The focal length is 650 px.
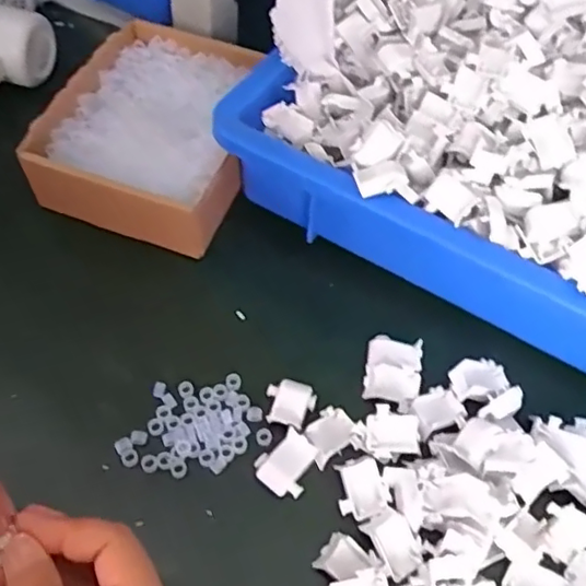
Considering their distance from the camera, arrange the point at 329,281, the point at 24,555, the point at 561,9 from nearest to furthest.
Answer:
the point at 24,555
the point at 561,9
the point at 329,281

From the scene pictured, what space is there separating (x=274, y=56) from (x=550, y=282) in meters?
0.24

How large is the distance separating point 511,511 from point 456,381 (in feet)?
0.28

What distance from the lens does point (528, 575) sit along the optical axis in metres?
0.35

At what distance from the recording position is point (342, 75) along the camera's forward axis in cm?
44.7

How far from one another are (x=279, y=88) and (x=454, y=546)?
0.29 m

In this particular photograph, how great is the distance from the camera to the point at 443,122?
1.303 feet

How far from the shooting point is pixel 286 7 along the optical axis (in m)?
0.43

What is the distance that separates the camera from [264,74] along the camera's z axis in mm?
434

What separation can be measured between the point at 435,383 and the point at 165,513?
17.7cm

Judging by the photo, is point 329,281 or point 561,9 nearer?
point 561,9

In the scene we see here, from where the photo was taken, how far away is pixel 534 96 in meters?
0.39

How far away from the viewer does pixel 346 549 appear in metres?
0.35

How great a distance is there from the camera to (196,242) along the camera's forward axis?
44.9cm

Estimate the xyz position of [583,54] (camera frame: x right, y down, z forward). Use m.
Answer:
(0.177, -0.146, 0.392)

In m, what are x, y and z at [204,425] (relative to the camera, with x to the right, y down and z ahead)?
(-0.052, 0.078, 0.388)

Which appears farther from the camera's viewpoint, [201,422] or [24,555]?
[201,422]

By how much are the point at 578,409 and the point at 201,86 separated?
1.164 feet

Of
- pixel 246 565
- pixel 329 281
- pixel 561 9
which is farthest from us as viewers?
pixel 329 281

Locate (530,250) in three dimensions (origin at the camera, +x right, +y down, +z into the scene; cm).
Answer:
(13.7, -2.4, 37.4)

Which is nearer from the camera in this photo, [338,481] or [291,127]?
[338,481]

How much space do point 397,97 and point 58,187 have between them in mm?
235

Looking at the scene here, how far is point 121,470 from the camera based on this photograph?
0.37 m
